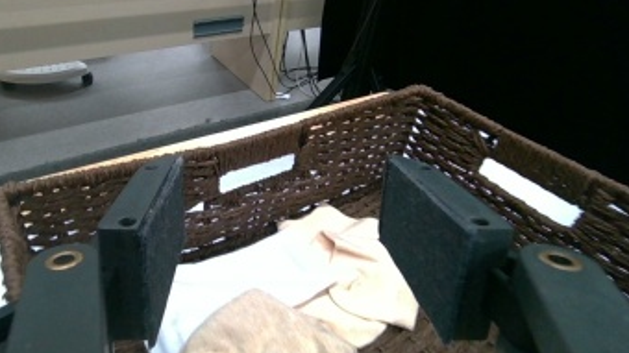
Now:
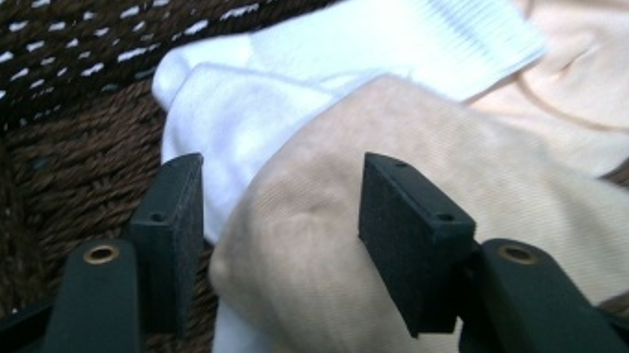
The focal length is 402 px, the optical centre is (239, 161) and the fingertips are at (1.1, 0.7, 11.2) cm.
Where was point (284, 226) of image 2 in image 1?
out of view
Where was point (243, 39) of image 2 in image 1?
[189, 266]
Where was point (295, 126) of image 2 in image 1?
[210, 312]
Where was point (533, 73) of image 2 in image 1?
[334, 289]
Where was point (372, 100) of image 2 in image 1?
[246, 300]
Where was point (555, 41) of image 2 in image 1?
[342, 274]
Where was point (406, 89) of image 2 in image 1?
[261, 295]
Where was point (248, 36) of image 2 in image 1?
[192, 264]
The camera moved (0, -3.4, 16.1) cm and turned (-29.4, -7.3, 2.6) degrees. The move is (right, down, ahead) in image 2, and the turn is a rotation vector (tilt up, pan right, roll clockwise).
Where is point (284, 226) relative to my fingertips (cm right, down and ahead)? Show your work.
In image 1: out of view, so can't triangulate
Estimated depth ≈ 11.2 cm
Right of the camera = (x − centre x) × depth ÷ focal length = (284 − 239) × 11.2 ÷ 402 = 1.3 cm
Down from the camera = (y − centre y) × depth ÷ focal length = (226 − 161) × 11.2 ÷ 402 = 1.8 cm
From the fingertips = (right, down, depth) − fingertips = (1.3, 1.8, 11.2) − (1.1, 0.7, 11.2) = (0.2, 1.1, 0.0) cm
If I closed now, would that point be between the fingertips? maybe
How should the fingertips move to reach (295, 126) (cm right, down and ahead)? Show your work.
In image 1: (210, 312)
Lens distortion: small
With the camera's turn undone = (210, 312) rotated by (29.4, 7.3, -2.6) degrees = (264, 98)
Disparity in x = 264 − 295 = -31 px
Pixels from centre = 264 − 239 = 25 px
Depth = (focal length × move right − pixels from centre × move ahead) ÷ disparity = (402 × 0 − 25 × 16.1) ÷ (-31) = (0 − 402.5) ÷ (-31) = -402.5 ÷ (-31) = 13.0 cm
Right of the camera = (x − centre x) × depth ÷ focal length = (295 − 239) × 13.0 ÷ 402 = 1.8 cm
Down from the camera = (y − centre y) × depth ÷ focal length = (126 − 161) × 13.0 ÷ 402 = -1.1 cm
From the fingertips = (right, down, depth) − fingertips = (1.8, -1.1, 13.0) − (1.1, 0.7, 11.2) = (0.7, -1.8, 1.8) cm
If I closed now, would that point be between the fingertips? no
